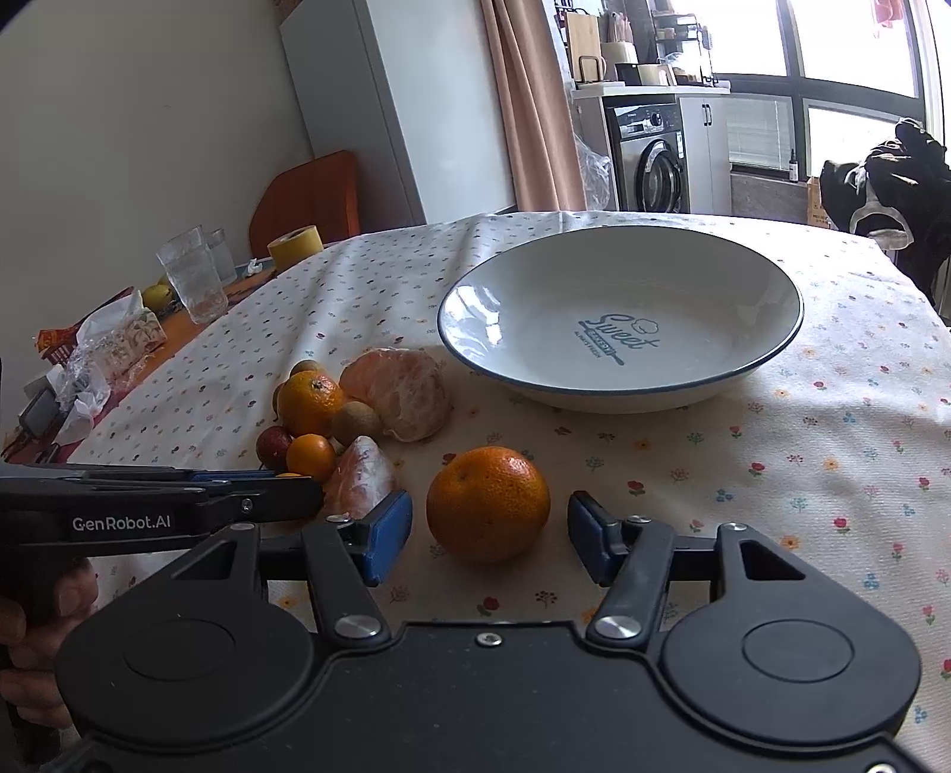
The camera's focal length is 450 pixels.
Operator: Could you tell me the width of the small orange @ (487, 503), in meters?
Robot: 0.042 meters
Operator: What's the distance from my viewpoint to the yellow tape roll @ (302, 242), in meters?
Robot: 0.575 meters
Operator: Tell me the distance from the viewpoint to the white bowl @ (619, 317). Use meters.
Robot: 0.271 meters
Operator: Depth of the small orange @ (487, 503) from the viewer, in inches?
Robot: 5.5 inches
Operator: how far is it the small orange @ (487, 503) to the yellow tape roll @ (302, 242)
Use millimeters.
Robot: 570 millimeters
